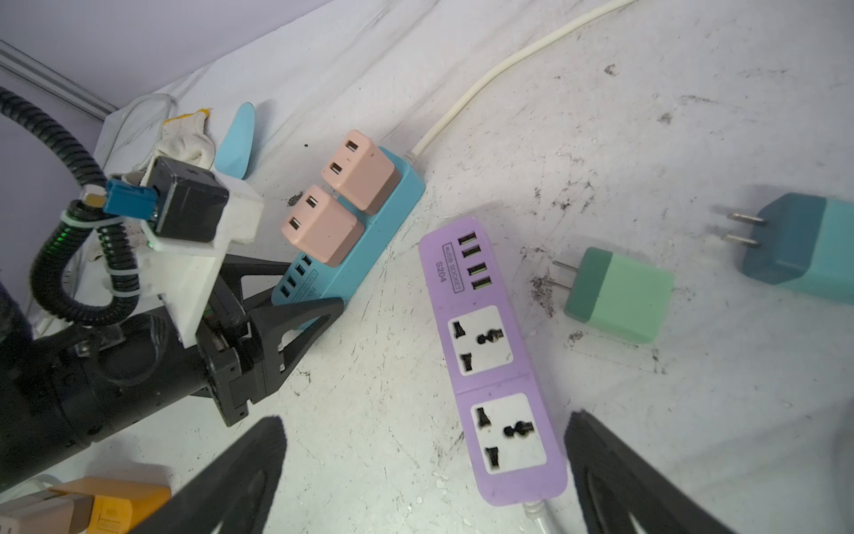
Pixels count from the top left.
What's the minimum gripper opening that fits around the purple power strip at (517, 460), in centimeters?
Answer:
4.9 cm
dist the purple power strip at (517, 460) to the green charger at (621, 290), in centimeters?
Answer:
10.6 cm
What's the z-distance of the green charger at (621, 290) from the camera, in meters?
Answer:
0.170 m
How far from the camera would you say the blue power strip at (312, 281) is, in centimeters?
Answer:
24.9 cm
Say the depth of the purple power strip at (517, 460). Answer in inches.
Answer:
6.5 in
